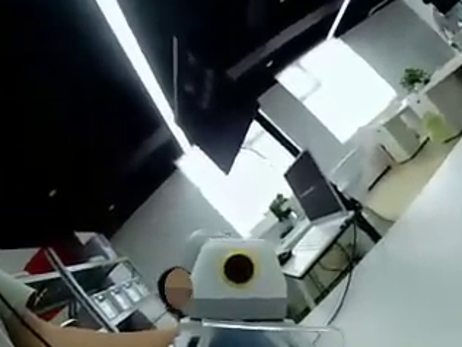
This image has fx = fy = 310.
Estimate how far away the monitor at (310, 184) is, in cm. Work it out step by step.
Real size ≈ 22.5 cm
Endpoints: (296, 159), (328, 216)
Size in pixels = √((328 − 296)² + (216 − 159)²) = 65 px
Distance = focal length × real size ÷ size in pixels = 310 × 22.5 ÷ 65 = 107.3 cm
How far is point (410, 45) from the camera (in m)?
4.509
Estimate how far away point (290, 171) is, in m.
1.136
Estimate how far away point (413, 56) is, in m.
4.509
